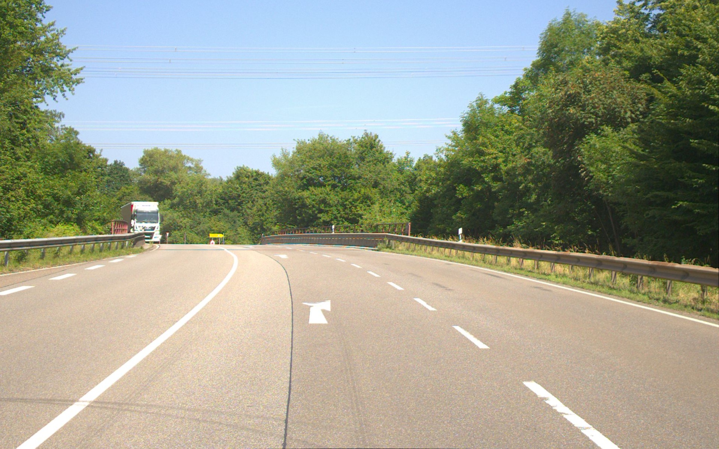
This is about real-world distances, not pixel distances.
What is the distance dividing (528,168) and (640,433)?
1704 inches

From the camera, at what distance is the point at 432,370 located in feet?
40.5

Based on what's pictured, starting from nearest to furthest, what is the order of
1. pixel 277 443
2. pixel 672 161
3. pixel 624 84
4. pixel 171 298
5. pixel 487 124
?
pixel 277 443 → pixel 171 298 → pixel 672 161 → pixel 624 84 → pixel 487 124

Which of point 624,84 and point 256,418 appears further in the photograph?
point 624,84

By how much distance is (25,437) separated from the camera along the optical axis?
8.55 meters

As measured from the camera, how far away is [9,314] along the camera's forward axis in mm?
18417

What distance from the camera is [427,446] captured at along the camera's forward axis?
839cm

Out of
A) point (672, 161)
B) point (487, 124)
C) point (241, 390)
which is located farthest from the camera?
point (487, 124)

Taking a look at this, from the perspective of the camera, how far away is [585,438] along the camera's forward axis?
28.5 ft

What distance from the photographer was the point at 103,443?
8.35m

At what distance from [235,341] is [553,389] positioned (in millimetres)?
5044

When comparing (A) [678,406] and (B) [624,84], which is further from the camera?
(B) [624,84]

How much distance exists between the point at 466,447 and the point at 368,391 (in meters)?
2.71

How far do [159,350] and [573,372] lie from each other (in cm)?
452

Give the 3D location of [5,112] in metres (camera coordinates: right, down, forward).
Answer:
(-12.23, -3.71, 44.57)

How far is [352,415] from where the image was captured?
9.55 meters

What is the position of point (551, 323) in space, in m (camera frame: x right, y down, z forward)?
(2.72, 1.44, 17.89)

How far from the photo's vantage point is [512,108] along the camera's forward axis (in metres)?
62.6

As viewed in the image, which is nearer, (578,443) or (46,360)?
(578,443)

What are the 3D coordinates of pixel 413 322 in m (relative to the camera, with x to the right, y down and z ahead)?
(0.79, 1.42, 17.83)

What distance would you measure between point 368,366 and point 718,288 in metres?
11.2

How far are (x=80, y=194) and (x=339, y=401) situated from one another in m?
55.7

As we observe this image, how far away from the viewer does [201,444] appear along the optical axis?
8.43m
